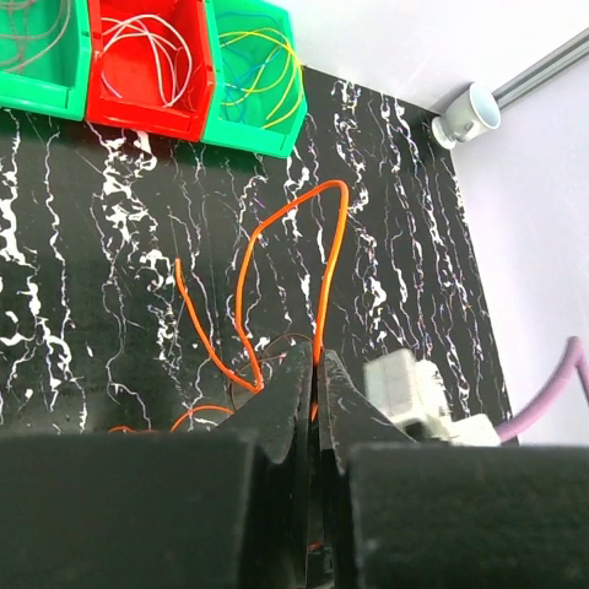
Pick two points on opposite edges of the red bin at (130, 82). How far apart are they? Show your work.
Physical span: about 12.0 cm
Edges: (91, 67), (212, 70)
Span in pixels = sqrt((212 - 91)^2 + (70 - 67)^2) = 121 px
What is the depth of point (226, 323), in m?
0.530
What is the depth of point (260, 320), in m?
0.557
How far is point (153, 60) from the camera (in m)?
0.555
